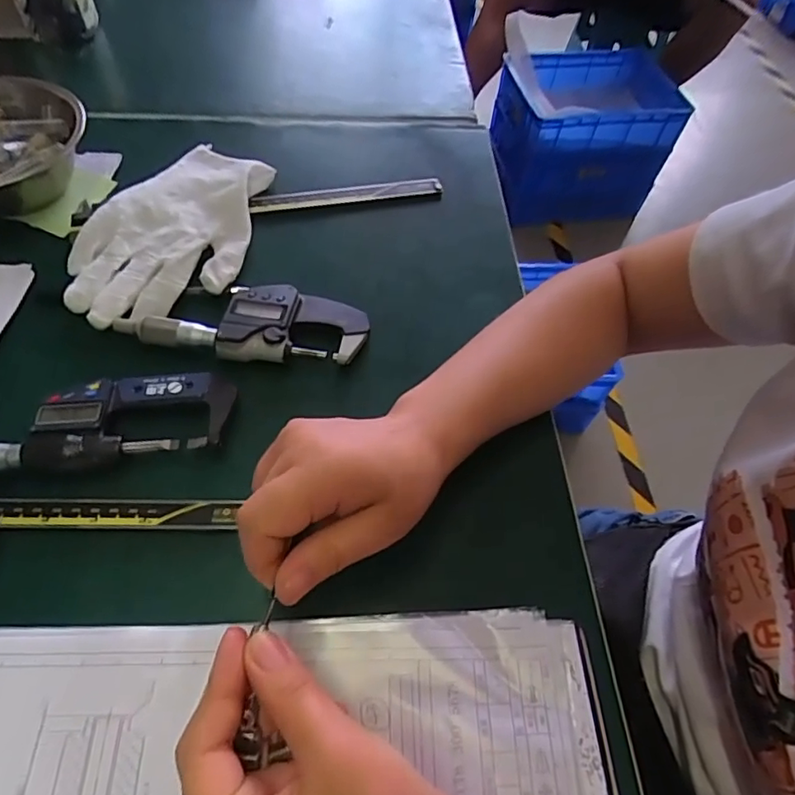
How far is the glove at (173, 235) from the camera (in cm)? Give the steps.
Opposite edges: (63, 297), (276, 172)
Physical span ≈ 18.2 cm
Apparent span = sqrt((276 - 63)^2 + (297 - 172)^2) = 247 px
Focal length ≈ 570 px
Depth = focal length * physical span / apparent span = 570 * 18.2 / 247 = 42.0 cm
